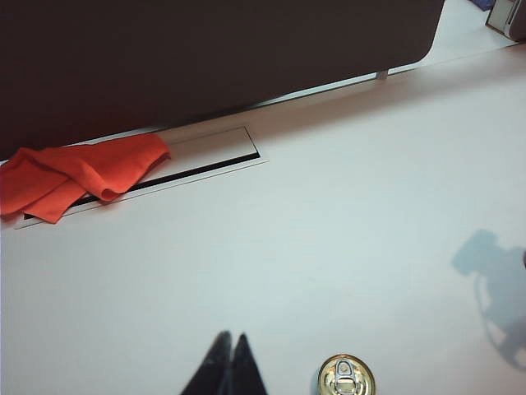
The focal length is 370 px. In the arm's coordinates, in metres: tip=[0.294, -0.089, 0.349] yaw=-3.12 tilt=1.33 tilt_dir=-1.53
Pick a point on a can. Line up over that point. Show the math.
Can: pixel (343, 374)
Going straight down, the gripper lands: below the image
Offset right in the image ≈ 0.054 m
Offset up in the image ≈ 0.092 m
Image right, in the arm's axes = (cos(yaw), sin(yaw)) = (cos(-3.12), sin(-3.12)) = (-1.000, -0.022)
Image up, in the arm's axes = (-sin(yaw), cos(yaw)) = (0.022, -1.000)
Move = offset right × image right + offset up × image up = 0.054 × (-1.000, -0.022) + 0.092 × (0.022, -1.000) = (-0.052, -0.093) m
Goal = tip + move = (0.294, -0.089) + (-0.052, -0.093) = (0.242, -0.182) m
Distance to move = √((-0.052)² + (-0.093)²) = 0.107 m
Lined up already (within 0.02 m)? 0.107 ≥ 0.02, so no
